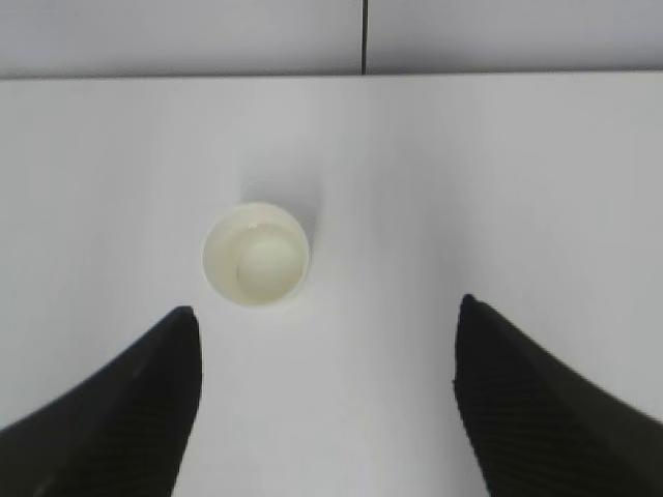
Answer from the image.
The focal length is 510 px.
From where this photo was taken, how far away is pixel [246, 86]?

480 millimetres

So is pixel [46, 377] further from the camera than 980 millimetres, would you say? Return a boolean.

false

I'd like to know the distance between pixel [523, 463] and pixel [46, 377].

428 millimetres

Guess how far pixel [469, 264] is from the lens.

427 millimetres

At what distance from the camera does pixel [285, 157] appear?

459 millimetres

